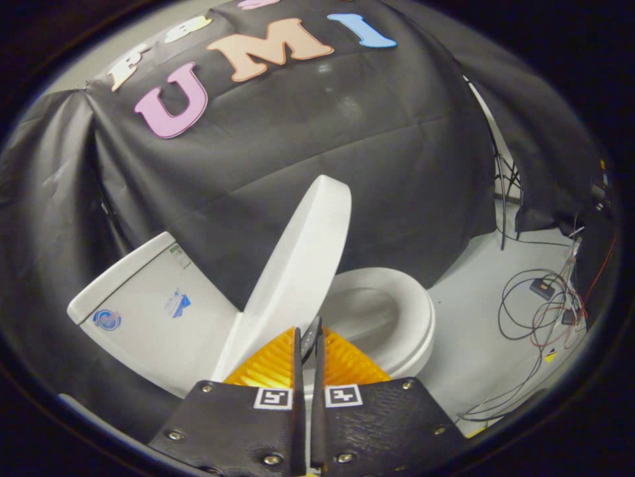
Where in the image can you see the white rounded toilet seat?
(407, 311)

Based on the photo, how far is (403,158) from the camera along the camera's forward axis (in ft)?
1.984

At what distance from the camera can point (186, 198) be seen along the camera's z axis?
25.74 inches

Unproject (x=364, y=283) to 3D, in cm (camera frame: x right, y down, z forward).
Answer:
(10.0, 10.8, 44.7)

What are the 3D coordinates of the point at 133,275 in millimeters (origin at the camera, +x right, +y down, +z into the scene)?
(-334, 74, 286)

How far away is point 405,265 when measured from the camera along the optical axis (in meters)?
0.760

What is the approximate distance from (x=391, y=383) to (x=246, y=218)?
69.2 cm

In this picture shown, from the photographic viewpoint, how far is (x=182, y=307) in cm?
37.1

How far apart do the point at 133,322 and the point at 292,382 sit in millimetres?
346

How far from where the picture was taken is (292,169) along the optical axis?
2.054ft

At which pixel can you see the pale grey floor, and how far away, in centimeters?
(473, 345), 42.0 centimeters

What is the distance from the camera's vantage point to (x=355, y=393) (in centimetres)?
6.2

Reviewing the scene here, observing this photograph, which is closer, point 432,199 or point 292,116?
point 292,116

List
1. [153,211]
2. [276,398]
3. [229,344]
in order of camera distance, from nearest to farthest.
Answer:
[276,398] → [229,344] → [153,211]

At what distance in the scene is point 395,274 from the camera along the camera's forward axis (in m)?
0.417

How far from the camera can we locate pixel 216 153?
23.56 inches

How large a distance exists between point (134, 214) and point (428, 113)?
3.566 ft

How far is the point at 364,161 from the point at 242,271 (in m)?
0.609

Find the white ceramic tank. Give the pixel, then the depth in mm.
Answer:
(149, 311), 281 mm

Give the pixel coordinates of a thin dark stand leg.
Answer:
[503,199]

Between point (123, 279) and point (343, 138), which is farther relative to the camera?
point (343, 138)
